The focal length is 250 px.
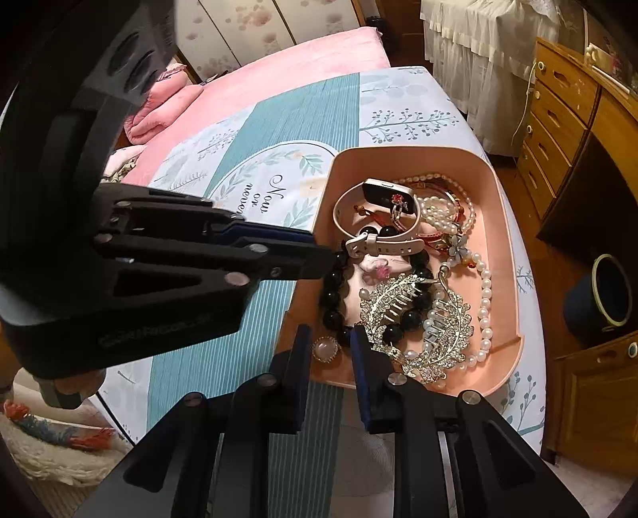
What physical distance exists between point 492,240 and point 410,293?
3.01 inches

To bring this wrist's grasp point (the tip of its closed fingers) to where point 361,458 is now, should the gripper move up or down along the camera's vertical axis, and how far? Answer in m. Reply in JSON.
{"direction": "down", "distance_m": 0.088}

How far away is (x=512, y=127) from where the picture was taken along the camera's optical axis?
2.293ft

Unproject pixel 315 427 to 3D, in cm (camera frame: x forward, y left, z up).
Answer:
(14.9, 1.0, -10.9)

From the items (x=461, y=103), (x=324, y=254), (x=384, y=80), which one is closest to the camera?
(x=324, y=254)

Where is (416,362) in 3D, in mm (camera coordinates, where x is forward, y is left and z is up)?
(128, -50, -51)

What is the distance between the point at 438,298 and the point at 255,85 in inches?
51.59

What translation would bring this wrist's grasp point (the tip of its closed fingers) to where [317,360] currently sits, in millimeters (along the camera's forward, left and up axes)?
(30, 9, -22)

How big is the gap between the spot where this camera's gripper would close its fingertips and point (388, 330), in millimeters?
39

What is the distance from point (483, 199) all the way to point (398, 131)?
0.470 feet

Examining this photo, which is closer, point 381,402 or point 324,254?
point 381,402

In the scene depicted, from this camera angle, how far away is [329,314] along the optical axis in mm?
168

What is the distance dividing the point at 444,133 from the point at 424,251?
0.571 feet

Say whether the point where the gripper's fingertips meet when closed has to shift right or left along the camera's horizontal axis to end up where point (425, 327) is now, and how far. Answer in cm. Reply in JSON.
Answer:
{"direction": "right", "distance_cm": 6.2}

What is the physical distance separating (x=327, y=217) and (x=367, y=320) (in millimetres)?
79

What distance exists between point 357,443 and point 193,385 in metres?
0.160

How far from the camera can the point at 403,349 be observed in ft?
0.500

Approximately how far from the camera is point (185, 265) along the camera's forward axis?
0.224ft

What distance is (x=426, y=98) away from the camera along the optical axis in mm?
267

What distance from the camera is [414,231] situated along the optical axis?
0.512 ft

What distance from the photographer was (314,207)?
0.764 ft

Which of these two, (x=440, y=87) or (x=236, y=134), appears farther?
(x=236, y=134)

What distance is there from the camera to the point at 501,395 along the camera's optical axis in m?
0.119

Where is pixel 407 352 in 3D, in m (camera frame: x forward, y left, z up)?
(0.147, -0.050, -0.050)

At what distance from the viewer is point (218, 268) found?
0.076m

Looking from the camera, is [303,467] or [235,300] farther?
[303,467]

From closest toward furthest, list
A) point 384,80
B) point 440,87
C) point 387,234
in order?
point 387,234 < point 440,87 < point 384,80
